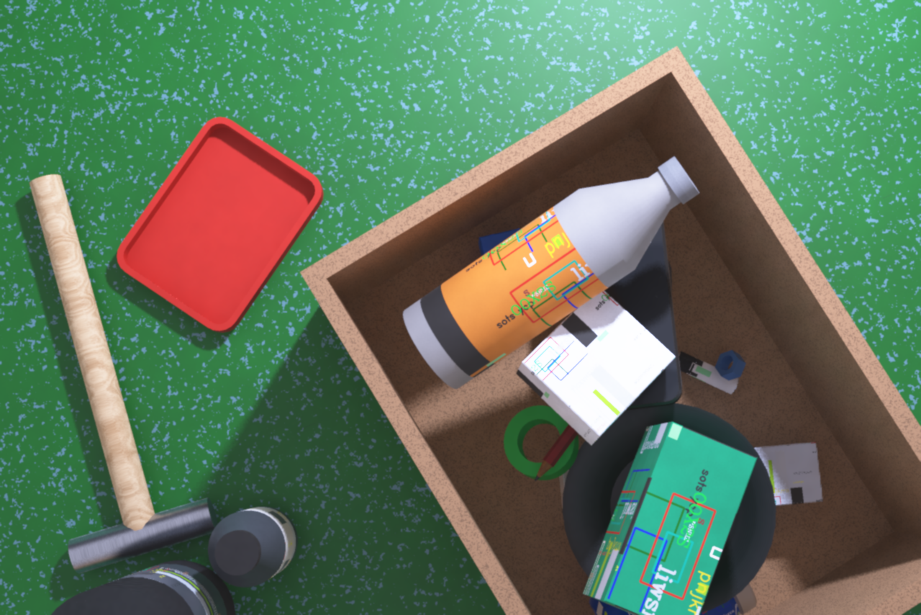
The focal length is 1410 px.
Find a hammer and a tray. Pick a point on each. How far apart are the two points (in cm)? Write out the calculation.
Hammer: at (107, 407), depth ~ 108.0 cm
Tray: at (220, 225), depth ~ 111.8 cm
Gap in the image plane ~ 16.3 cm
Depth gap = 111.8 - 108.0 = 3.8 cm
Distance = sqrt(gap in the image plane**2 + depth gap**2) = sqrt(16.3**2 + 3.8**2) = 16.7 cm
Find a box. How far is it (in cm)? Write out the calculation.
Location: (594, 365)
Opposite edges: (553, 408), (636, 320)
Apparent size = sqrt((636 - 553)**2 + (408 - 320)**2) = 121 px
True size ~ 8.4 cm
Distance = focal length * true size / apparent size = 1410 * 8.4 / 121 = 97.9 cm
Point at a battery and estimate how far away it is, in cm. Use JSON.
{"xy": [706, 373], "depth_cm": 109.4}
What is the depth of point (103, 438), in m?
1.08
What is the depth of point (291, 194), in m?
1.12
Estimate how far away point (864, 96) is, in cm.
113.6
